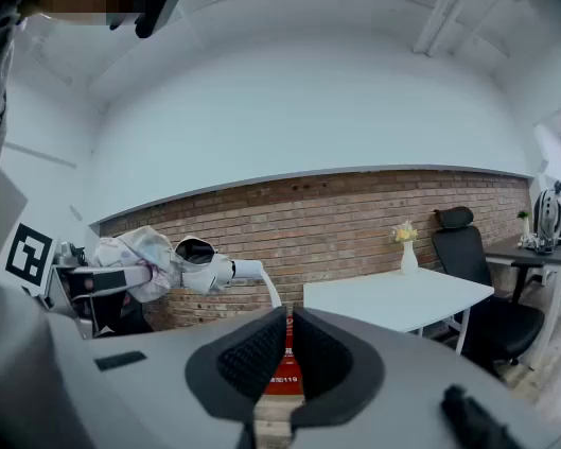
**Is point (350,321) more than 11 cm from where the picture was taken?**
no

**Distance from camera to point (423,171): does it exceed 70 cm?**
yes

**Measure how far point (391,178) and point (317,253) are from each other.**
74.7 cm

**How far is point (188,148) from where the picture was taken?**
101.8 cm

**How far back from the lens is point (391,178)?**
96.6 cm

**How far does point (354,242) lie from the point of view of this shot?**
97.5 cm

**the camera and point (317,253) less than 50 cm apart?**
no

